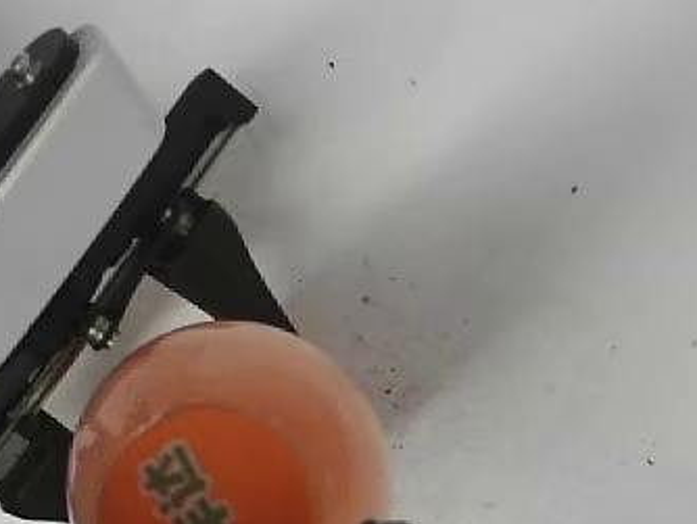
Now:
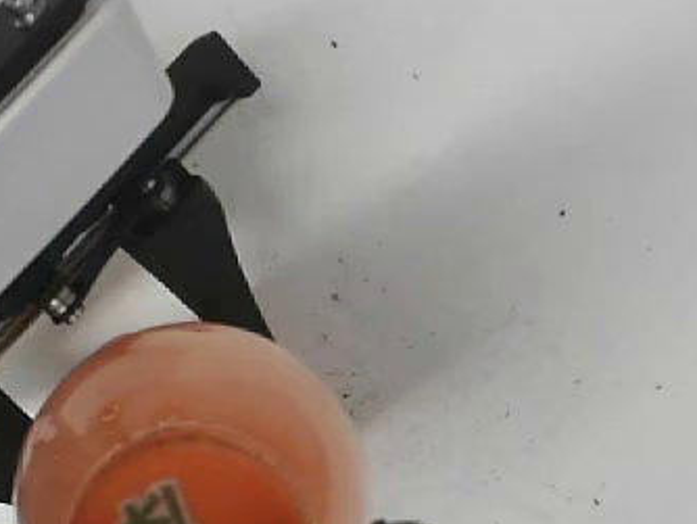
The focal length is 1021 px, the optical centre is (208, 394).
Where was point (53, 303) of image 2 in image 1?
[91, 332]
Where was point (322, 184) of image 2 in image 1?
[337, 195]
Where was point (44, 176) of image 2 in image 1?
[60, 213]
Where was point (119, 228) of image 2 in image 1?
[144, 257]
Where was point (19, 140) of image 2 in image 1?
[33, 185]
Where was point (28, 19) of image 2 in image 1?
[28, 80]
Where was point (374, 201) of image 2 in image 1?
[389, 203]
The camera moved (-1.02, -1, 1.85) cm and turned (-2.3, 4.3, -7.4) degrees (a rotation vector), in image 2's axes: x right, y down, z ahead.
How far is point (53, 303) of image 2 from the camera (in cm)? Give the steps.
In image 1: (91, 332)
Lens distortion: small
With the camera's turn undone = (91, 332) rotated by (2.3, -4.3, 7.4) degrees = (24, 270)
Disparity in y = 270 − 303 = -33 px
Pixels from centre = 270 − 394 = -124 px
Depth = (focal length × move down − pixels from centre × move ahead) ÷ disparity = (1021 × (-1) − (-124) × 1.85) ÷ (-33) = (-1021 − (-229.4)) ÷ (-33) = -791.6 ÷ (-33) = 24.0 cm
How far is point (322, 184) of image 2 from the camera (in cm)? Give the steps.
In image 1: (337, 195)
Lens distortion: small
With the camera's turn undone = (337, 195) rotated by (2.3, -4.3, 7.4) degrees = (288, 167)
Disparity in x = 288 − 322 = -34 px
Pixels from centre = 288 − 208 = 80 px
Depth = (focal length × move right − pixels from centre × move ahead) ÷ disparity = (1021 × (-1.02) − 80 × 1.85) ÷ (-34) = (-1041.42 − 148) ÷ (-34) = -1189.42 ÷ (-34) = 35.0 cm
